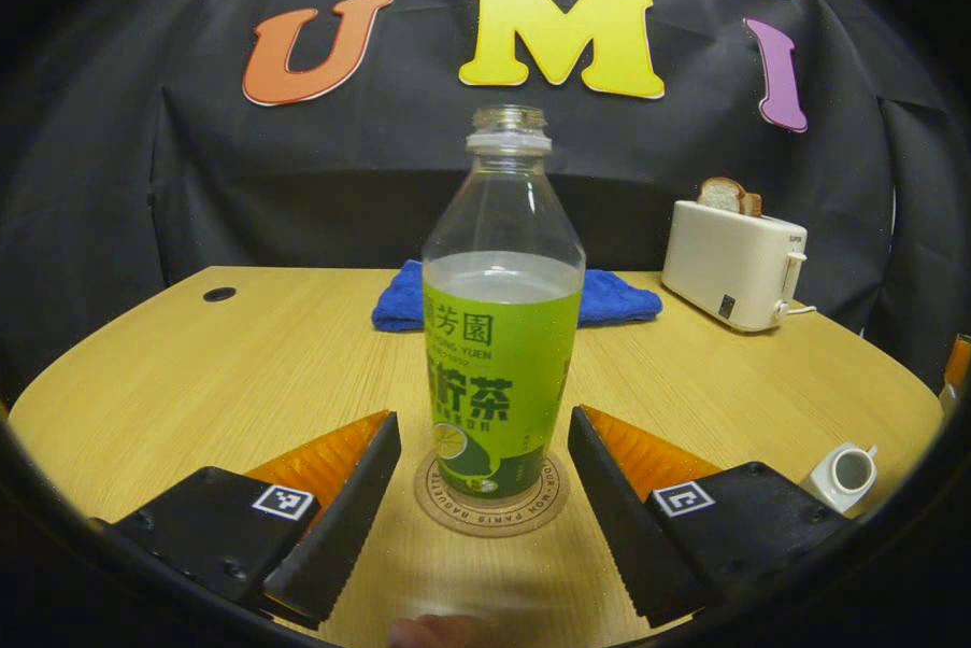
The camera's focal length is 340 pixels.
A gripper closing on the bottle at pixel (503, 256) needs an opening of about 5.4 centimeters.
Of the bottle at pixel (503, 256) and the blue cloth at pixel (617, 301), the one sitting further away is the blue cloth.
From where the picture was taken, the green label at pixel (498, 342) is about 11.1 centimeters away.
